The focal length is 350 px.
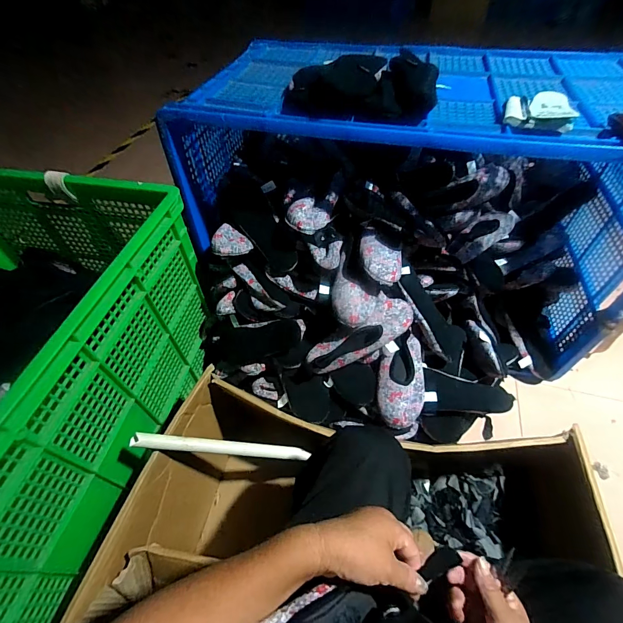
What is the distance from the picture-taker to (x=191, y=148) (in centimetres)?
77.2

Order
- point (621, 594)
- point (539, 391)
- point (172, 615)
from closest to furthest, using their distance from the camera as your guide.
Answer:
point (172, 615) < point (621, 594) < point (539, 391)

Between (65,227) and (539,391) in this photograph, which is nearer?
(65,227)

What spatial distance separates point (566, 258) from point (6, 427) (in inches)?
51.72

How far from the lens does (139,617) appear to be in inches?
12.09

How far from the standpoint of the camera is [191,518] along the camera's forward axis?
725mm

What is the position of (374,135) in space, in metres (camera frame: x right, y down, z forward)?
(0.112, -0.314, 0.618)

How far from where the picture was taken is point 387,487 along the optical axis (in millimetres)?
459

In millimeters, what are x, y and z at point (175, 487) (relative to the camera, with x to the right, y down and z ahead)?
(-266, 346, 680)

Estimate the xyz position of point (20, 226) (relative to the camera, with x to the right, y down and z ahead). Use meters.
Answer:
(-0.782, -0.227, 0.930)

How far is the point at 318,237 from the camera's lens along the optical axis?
0.747m

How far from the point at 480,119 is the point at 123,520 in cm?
97.2

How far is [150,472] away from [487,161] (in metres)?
1.108

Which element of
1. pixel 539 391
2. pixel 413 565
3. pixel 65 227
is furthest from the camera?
pixel 539 391

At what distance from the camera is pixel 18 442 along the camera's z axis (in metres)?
0.449

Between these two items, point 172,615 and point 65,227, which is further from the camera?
point 65,227

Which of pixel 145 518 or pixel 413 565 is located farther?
pixel 145 518

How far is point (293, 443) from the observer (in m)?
1.074

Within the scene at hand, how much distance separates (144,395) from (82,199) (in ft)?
1.540

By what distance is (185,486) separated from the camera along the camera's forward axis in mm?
704

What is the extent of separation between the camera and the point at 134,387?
0.687m

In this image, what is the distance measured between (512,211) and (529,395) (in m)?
0.550

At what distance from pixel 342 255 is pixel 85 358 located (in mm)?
524
